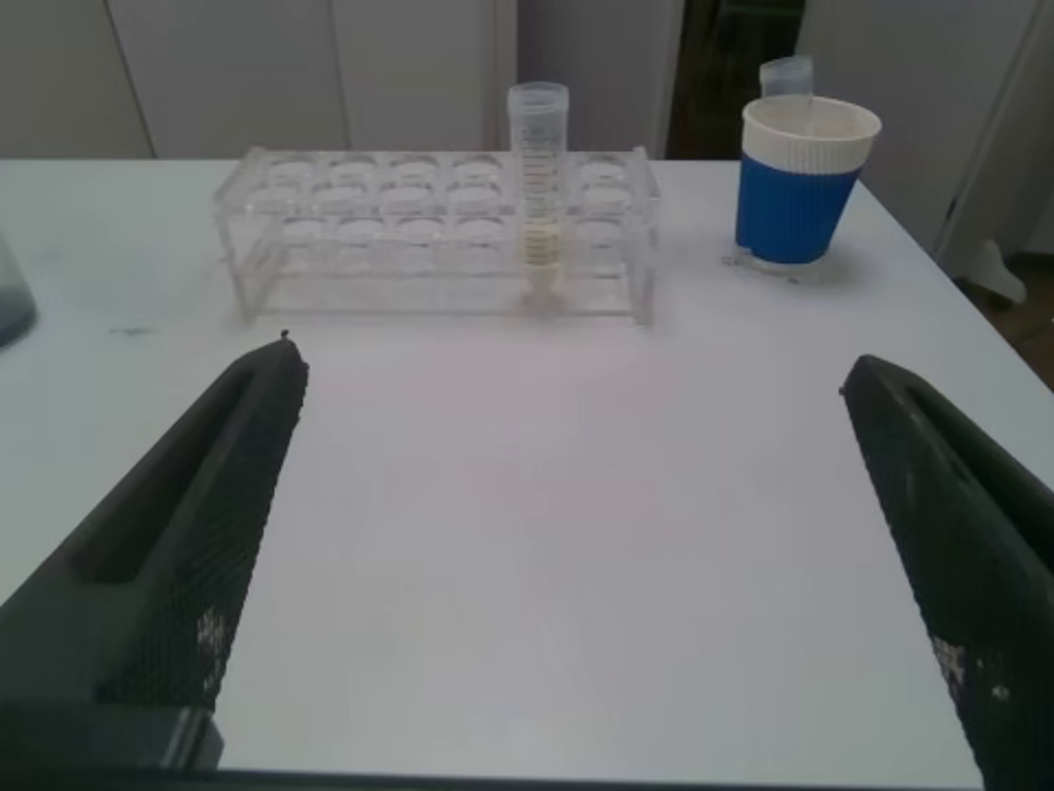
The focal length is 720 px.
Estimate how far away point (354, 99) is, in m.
1.30
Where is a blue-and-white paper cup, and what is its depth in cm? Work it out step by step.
Pixel: (795, 165)
Edge pixels: (801, 272), (812, 96)
Size in pixels = √((812 - 801)² + (272 - 96)²) = 176 px
True size ≈ 10.7 cm
Depth = focal length · true size / size in pixels = 720 · 10.7 / 176 = 43.8 cm
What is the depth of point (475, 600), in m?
0.27
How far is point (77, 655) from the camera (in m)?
0.07
